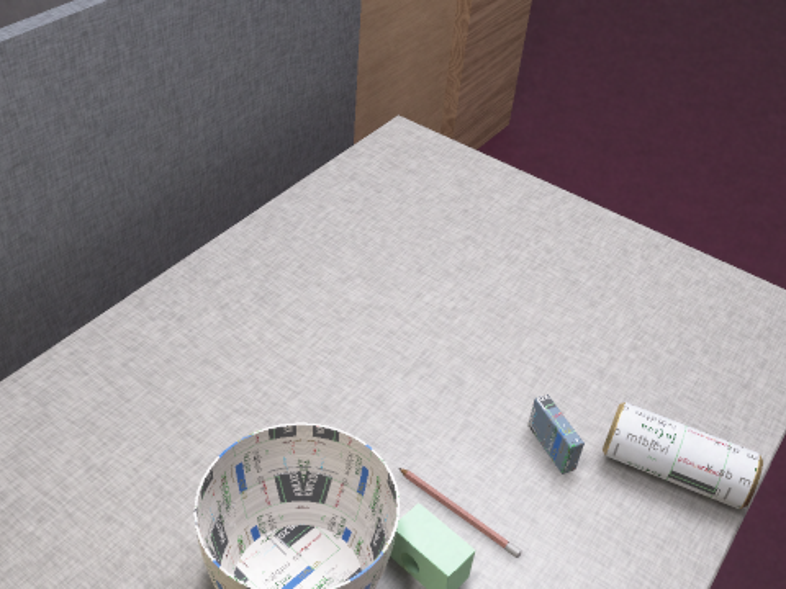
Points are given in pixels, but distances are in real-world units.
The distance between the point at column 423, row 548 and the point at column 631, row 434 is 22.5 cm.
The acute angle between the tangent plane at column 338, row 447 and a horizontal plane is 87 degrees.
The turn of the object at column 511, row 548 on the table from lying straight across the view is 40 degrees.
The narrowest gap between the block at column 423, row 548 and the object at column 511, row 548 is 3.5 cm.
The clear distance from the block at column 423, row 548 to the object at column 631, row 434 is 17.7 cm.
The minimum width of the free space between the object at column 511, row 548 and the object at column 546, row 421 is 9.4 cm.
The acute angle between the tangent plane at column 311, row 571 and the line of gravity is 90 degrees.
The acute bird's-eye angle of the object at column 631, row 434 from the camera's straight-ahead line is 68 degrees.
